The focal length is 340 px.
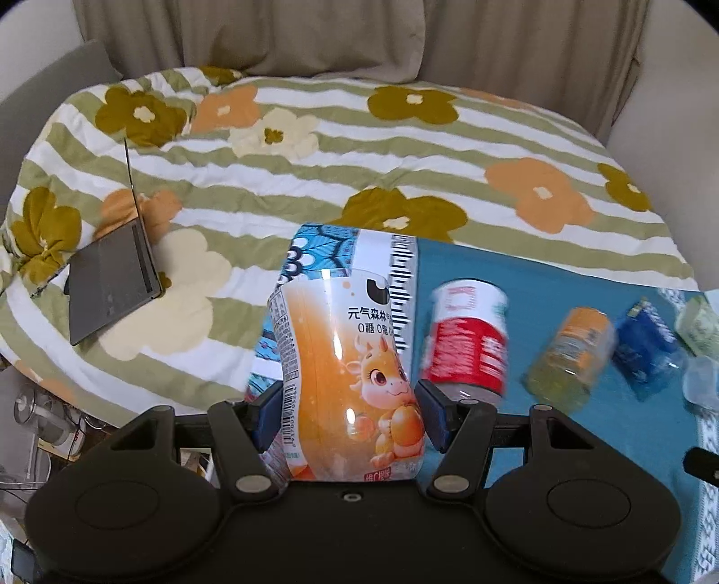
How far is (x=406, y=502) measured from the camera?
56 millimetres

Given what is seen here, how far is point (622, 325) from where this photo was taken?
0.241 meters

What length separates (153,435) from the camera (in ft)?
0.268

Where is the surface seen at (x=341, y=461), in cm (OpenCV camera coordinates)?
(-0.5, 5.3, 11.0)

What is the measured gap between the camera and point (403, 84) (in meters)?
0.906

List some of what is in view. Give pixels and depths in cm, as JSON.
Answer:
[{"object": "green-striped floral quilt", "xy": [360, 148], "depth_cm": 73.8}, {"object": "cartoon calf", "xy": [389, 389], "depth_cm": 11.9}, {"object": "grey open laptop", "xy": [113, 278], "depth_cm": 52.3}]

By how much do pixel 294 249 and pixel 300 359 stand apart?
8.68 inches

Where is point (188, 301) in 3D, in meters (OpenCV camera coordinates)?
(-0.277, -0.016, 0.512)

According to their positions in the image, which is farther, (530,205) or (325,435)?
(530,205)

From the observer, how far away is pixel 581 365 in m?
0.208

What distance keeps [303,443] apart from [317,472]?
1.2cm

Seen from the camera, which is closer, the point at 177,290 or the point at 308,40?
the point at 177,290

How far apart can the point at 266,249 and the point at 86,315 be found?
37.0 cm

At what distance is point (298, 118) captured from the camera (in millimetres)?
805

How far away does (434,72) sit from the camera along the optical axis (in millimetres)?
1007

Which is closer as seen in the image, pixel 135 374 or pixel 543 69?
pixel 135 374

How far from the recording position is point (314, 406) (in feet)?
0.386

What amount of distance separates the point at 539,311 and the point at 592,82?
135.0 cm
